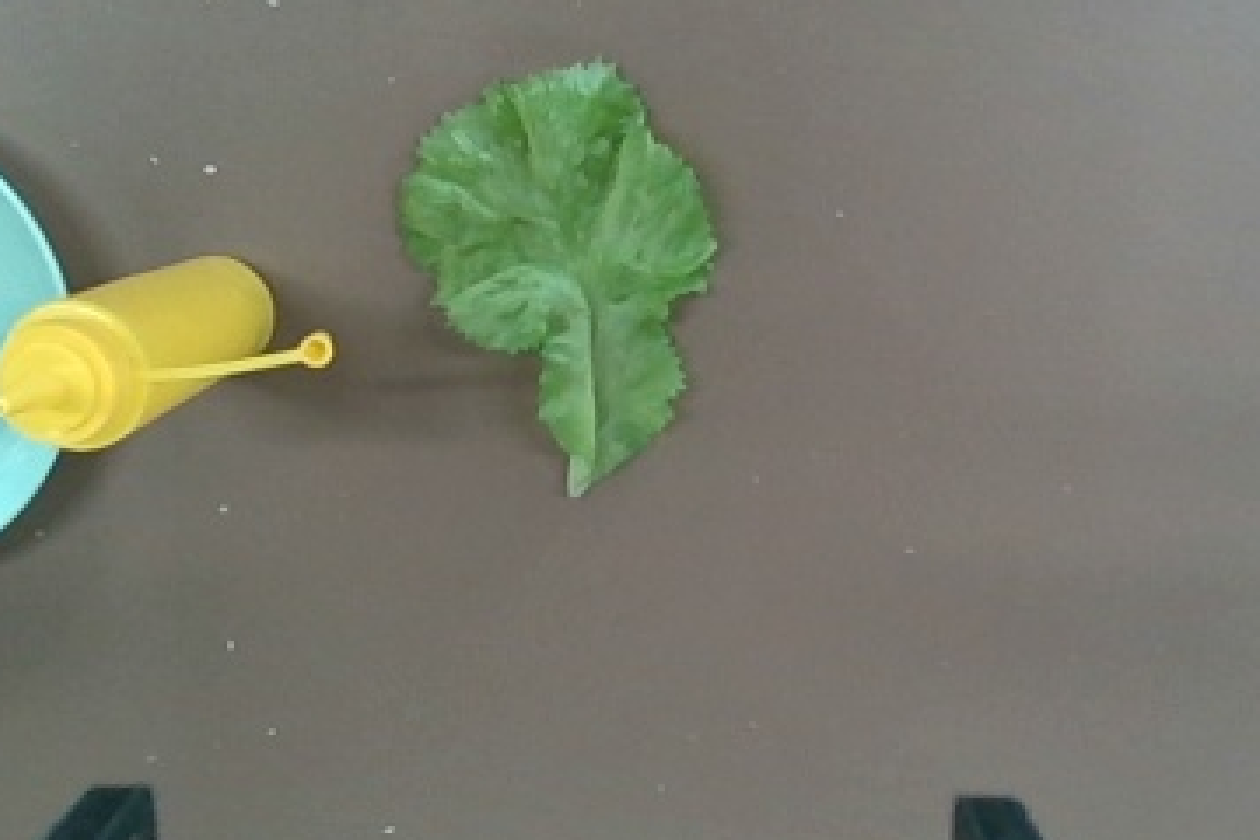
If the image were flipped horizontally, which would be further left, the leaf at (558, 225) or the yellow squeeze bottle at (99, 362)?
(1) the yellow squeeze bottle
(2) the leaf
2
Starting from the centre of the picture, which direction leads away from the yellow squeeze bottle at (99, 362), right or left?
(1) right
(2) left
1
